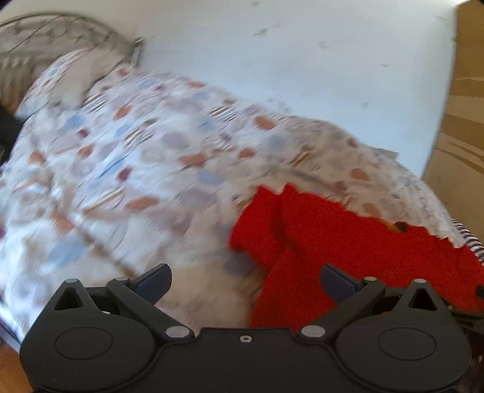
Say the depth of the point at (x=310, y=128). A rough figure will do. 26 inches
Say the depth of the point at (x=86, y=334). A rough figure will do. 2 inches
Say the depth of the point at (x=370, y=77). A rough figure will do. 47 inches
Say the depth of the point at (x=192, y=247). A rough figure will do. 10 inches
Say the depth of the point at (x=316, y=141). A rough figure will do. 24 inches
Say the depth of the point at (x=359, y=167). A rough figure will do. 23 inches
